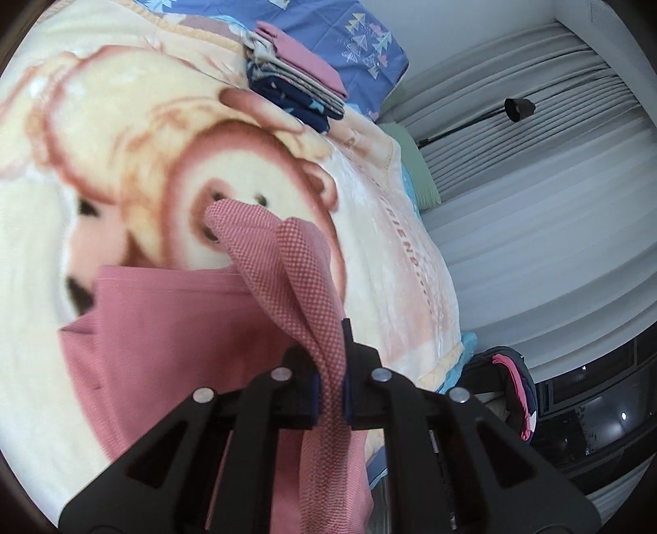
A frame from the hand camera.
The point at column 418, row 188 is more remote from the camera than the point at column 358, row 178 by 59.3 cm.
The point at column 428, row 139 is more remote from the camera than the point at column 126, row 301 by 115.7 cm.
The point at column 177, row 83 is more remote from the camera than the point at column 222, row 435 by 15.9 cm.
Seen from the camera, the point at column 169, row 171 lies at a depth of 19.4 cm.
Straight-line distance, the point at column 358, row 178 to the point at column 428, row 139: 107.4 cm.
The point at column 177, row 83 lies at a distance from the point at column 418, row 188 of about 109.9 cm.
